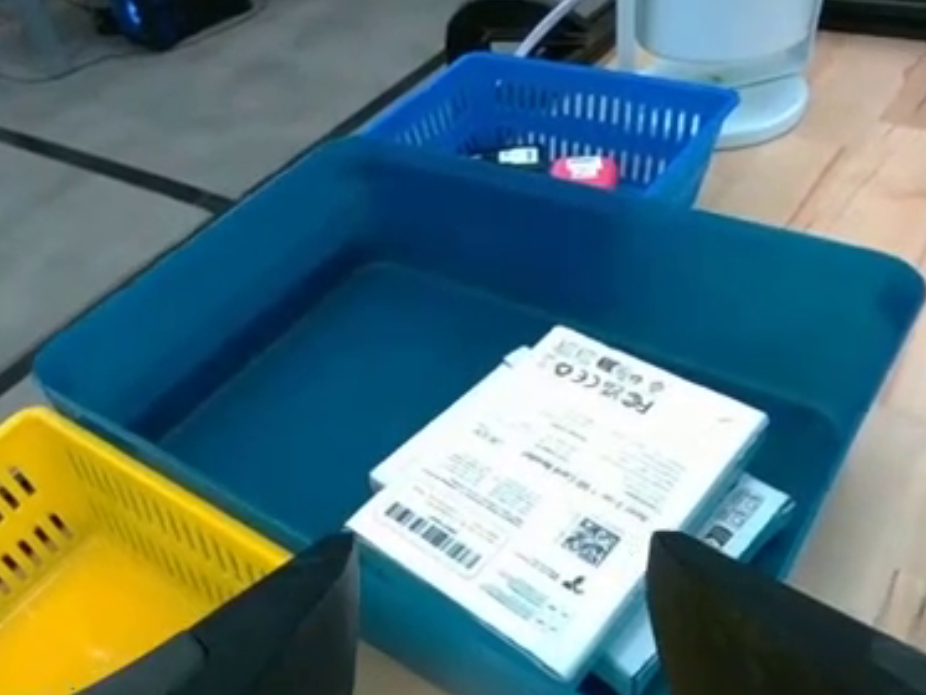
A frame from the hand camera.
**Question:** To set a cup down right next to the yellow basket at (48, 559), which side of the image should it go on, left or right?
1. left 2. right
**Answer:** 1

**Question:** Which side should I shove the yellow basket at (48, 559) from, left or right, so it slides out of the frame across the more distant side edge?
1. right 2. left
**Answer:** 2

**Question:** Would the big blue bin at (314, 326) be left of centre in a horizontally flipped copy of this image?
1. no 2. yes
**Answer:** 1

